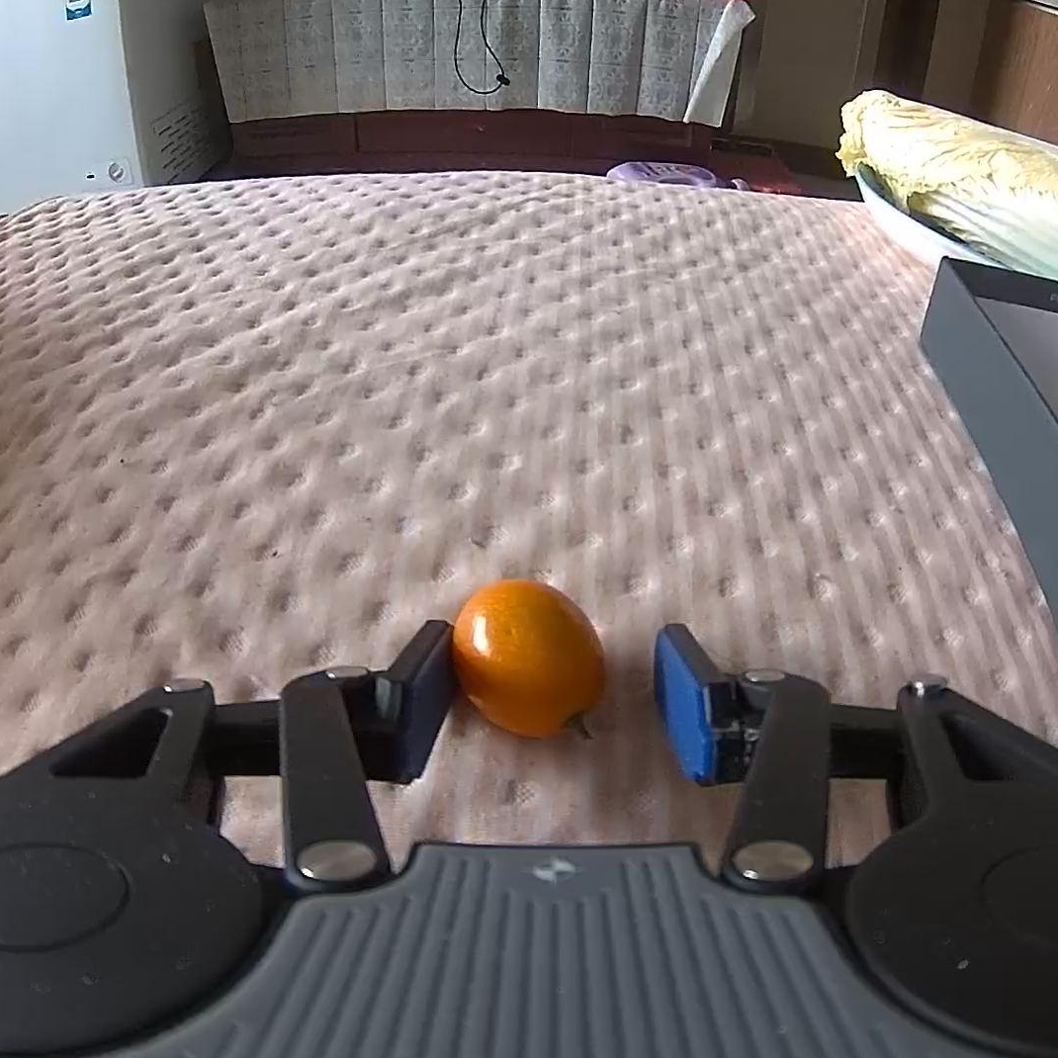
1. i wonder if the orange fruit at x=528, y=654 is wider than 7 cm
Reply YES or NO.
NO.
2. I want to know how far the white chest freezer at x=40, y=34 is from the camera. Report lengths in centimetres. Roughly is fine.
112
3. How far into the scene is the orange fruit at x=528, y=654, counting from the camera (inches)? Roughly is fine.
6
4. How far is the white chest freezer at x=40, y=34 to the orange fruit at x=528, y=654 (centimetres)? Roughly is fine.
180
